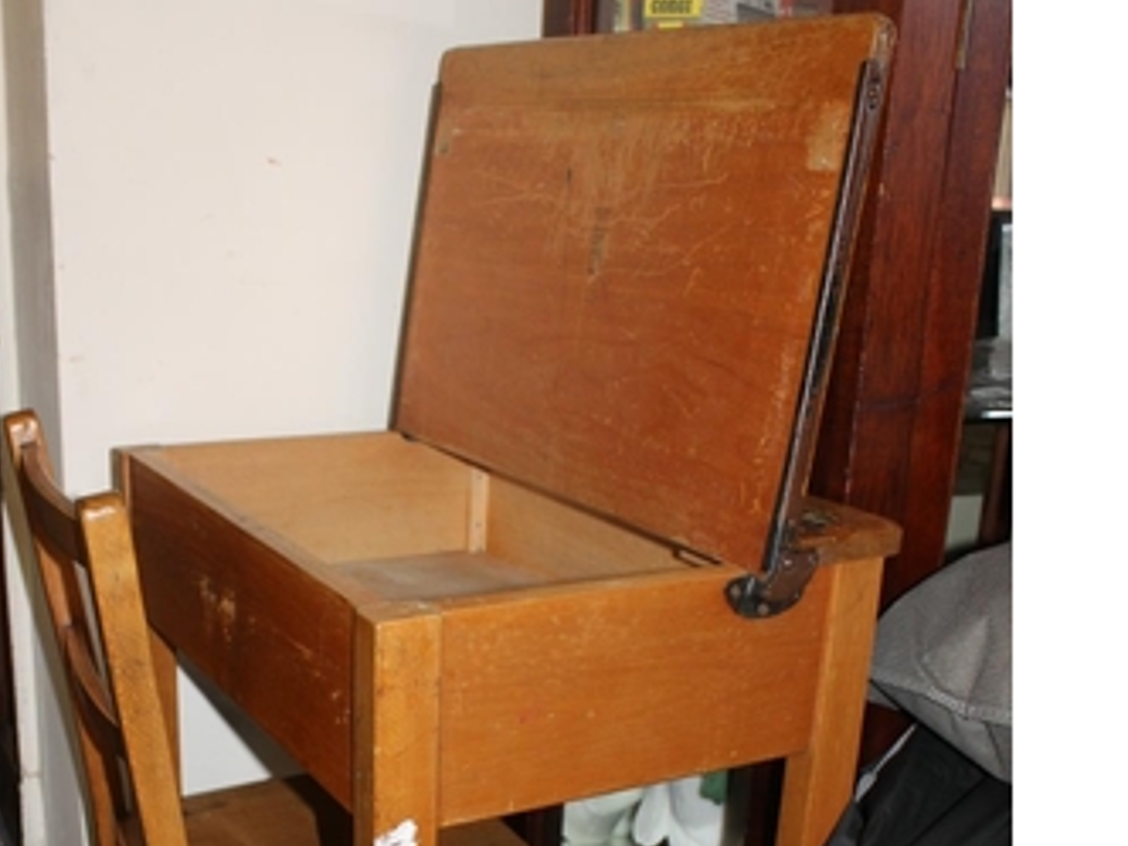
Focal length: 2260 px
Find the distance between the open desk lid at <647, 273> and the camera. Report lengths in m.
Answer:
1.6
